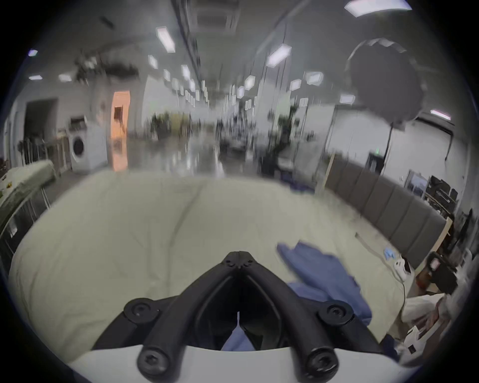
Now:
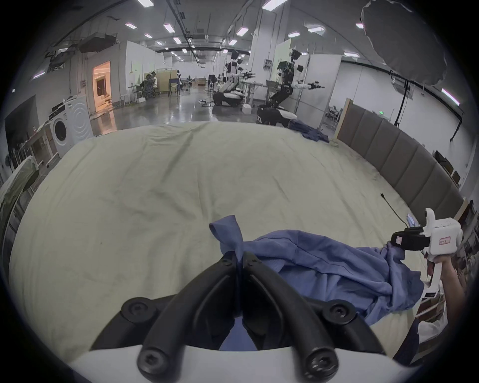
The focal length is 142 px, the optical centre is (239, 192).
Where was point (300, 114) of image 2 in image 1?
[297, 161]
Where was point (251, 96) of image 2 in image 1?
[254, 145]
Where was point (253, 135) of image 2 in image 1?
[248, 192]
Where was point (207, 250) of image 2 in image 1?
[208, 269]
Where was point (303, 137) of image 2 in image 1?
[290, 191]
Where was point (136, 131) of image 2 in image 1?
[155, 177]
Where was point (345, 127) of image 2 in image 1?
[331, 177]
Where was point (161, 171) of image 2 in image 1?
[179, 217]
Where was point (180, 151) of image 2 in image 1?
[192, 203]
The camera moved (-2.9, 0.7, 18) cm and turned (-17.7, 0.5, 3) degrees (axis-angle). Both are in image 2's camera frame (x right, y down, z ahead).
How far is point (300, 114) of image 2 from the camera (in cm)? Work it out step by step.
In image 1: (297, 161)
Lens distortion: too large to triangulate
Depth by eye ≈ 286.7 cm
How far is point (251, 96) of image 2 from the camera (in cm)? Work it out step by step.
In image 1: (254, 145)
Lens distortion: too large to triangulate
Depth by eye ≈ 329.1 cm
